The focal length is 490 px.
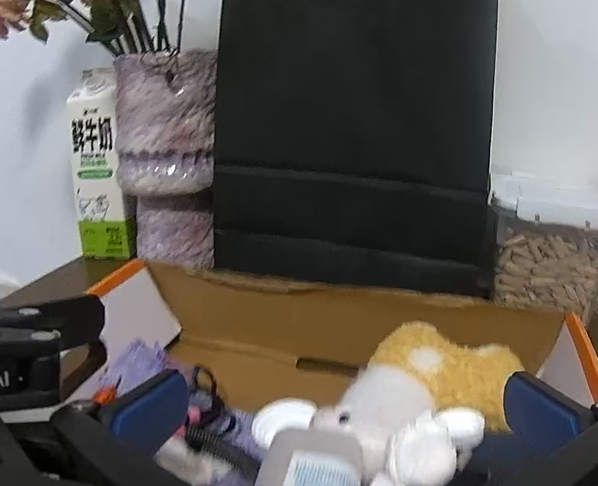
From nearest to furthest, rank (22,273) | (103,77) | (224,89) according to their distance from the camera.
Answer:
(224,89), (103,77), (22,273)

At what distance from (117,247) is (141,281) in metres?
0.232

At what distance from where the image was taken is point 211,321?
0.384 m

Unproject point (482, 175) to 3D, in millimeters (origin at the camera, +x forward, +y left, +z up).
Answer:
(362, -144, 54)

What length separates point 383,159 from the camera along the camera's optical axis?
1.308 feet

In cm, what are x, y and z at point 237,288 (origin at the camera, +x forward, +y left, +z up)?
(36.4, 4.7, -3.4)

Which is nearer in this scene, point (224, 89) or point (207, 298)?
point (207, 298)

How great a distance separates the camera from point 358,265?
432mm

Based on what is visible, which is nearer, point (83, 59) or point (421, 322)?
point (421, 322)

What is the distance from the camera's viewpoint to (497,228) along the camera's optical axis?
1.251 feet

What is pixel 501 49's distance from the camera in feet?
1.403

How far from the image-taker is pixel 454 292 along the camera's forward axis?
1.316 feet

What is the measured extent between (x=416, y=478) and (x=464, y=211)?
243 millimetres

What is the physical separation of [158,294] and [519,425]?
1.062ft

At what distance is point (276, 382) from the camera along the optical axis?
0.347 meters

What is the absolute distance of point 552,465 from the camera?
63 millimetres

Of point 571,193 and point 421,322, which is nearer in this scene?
point 421,322

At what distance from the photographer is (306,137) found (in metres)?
0.422

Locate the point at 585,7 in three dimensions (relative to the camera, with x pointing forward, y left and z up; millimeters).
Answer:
(376, -275, 237)

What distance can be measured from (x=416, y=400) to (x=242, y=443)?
0.105 metres

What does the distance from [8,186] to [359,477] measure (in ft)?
2.839

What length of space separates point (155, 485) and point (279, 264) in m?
0.400

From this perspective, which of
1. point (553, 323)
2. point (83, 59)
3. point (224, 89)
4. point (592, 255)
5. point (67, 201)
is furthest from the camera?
point (67, 201)
